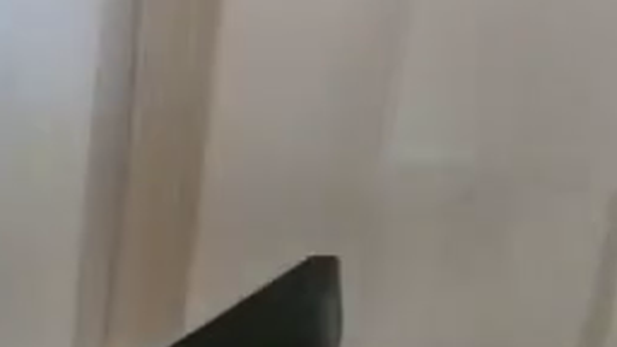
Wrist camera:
Operator: Guess how far the point at (46, 193) is from the lens.
Robot: I'd estimate 13.1 cm.
Operator: Measure the straight-line distance from the point at (574, 15) to the point at (401, 63).
Robot: That's roughly 3.2 cm.
Operator: Report the depth value at the point at (435, 191).
Robot: Looks like 13.4 cm.
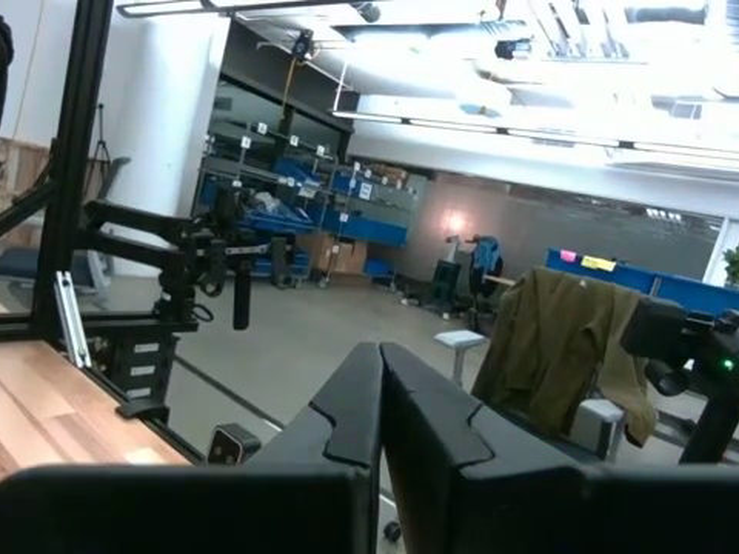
Operator: Guess how far the point at (607, 417) is from the lens.
Robot: I'd estimate 205.9 cm.
Operator: Measure the straight-line distance from the point at (142, 160) to the point at (46, 60).
Robot: That's roughly 93.2 cm.
Operator: Report the depth value at the point at (142, 160).
Robot: Looks like 396.1 cm.
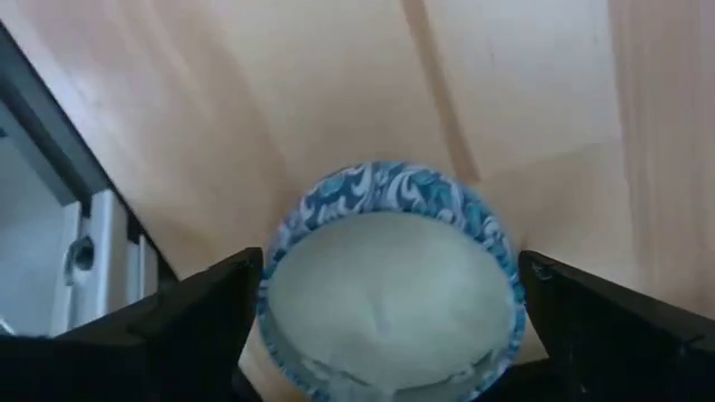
Operator: Guess how far the point at (163, 16) is from the lens.
Robot: I'd estimate 8.7 cm.
Operator: Measure the straight-line distance from the point at (406, 98) to the point at (690, 31).
Robot: That's roughly 6.6 cm.
Operator: Report the depth value at the point at (406, 98).
Robot: Looks like 9.1 cm.
